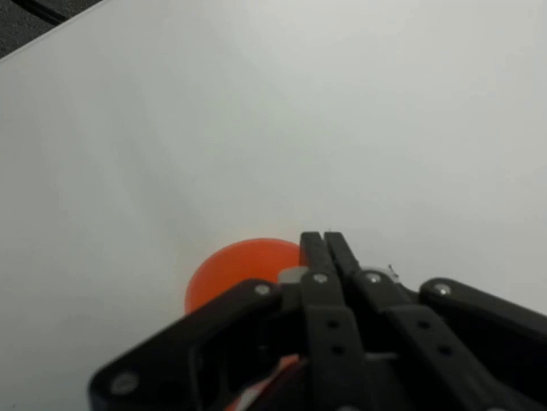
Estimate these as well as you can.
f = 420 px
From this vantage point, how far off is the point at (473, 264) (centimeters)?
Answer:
The estimated depth of the point at (473, 264) from the camera is 21.3 cm.
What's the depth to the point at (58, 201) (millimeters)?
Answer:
The camera sees the point at (58, 201) at a depth of 199 mm.
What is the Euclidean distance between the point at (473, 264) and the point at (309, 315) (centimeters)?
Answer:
From the point at (473, 264) to the point at (309, 315) it is 14.2 cm.
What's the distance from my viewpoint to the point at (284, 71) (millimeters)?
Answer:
The distance between the lens and the point at (284, 71) is 200 mm.
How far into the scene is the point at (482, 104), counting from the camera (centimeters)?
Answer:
From the lens, the point at (482, 104) is about 20.7 cm away.
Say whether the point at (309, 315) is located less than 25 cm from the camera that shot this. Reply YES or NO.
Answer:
YES
